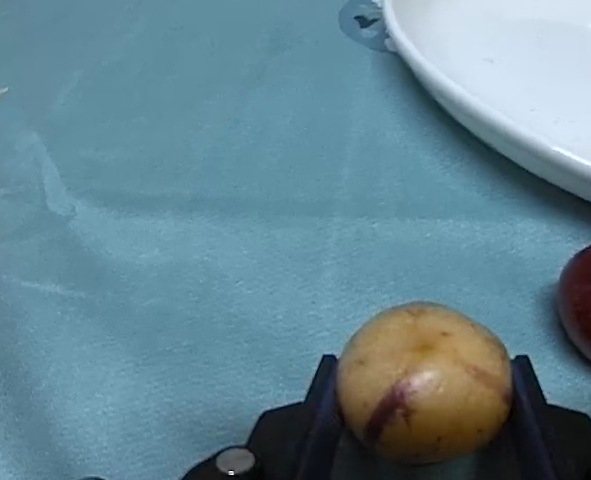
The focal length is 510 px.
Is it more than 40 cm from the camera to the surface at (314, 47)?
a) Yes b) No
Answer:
b)
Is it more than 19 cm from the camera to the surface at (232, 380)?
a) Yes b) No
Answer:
b)
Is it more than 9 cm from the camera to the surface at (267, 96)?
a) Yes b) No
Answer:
a)
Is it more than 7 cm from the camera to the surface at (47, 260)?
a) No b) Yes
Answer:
b)
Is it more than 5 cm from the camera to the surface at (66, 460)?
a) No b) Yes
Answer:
b)
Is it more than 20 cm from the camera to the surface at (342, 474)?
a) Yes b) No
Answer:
b)
